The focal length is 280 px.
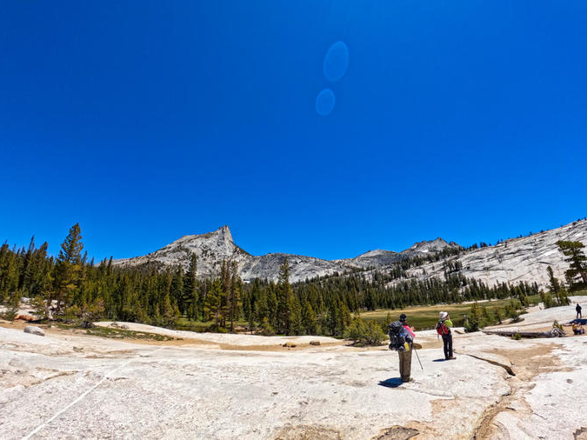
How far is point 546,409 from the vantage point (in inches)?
263

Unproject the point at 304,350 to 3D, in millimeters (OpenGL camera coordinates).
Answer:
(996, -11812, -24840)

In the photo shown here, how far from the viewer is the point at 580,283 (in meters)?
33.9

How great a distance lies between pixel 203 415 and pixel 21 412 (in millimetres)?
3855

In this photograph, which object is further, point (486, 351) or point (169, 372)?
point (486, 351)

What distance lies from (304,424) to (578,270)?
147 feet

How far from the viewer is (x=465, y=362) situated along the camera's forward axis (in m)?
12.7

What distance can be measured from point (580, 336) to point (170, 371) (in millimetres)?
27592

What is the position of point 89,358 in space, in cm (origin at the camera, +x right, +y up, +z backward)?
(-914, -625, -1228)

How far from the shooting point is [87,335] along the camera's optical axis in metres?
25.5

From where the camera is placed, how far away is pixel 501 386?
8.89 meters

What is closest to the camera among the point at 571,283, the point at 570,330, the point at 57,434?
the point at 57,434

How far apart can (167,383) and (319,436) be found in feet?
18.5

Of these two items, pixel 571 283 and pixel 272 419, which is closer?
pixel 272 419

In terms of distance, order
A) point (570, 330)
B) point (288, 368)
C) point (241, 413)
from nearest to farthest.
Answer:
point (241, 413)
point (288, 368)
point (570, 330)

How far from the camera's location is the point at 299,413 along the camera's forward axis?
21.9 feet

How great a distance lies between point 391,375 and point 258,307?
72.4m

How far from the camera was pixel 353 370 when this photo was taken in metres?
11.8

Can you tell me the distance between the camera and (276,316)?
226 feet

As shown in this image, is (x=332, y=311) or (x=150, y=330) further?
(x=332, y=311)

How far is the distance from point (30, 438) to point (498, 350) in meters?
21.0

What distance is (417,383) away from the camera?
926cm

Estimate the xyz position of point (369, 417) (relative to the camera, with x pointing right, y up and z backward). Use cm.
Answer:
(173, -456, -633)
